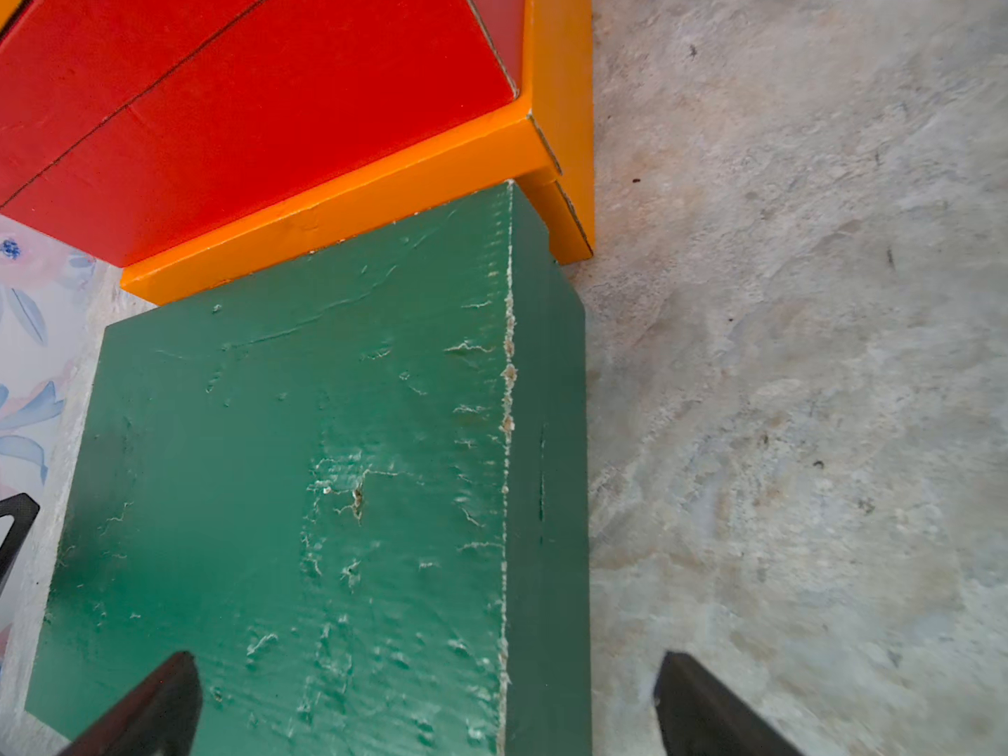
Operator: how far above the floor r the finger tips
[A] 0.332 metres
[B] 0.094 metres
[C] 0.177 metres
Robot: [C]
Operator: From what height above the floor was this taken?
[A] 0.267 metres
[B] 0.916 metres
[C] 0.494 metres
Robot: [A]
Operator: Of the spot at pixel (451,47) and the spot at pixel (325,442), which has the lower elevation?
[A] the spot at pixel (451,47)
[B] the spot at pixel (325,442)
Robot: [B]
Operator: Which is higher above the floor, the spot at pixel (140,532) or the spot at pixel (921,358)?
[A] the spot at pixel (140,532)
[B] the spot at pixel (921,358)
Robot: [A]
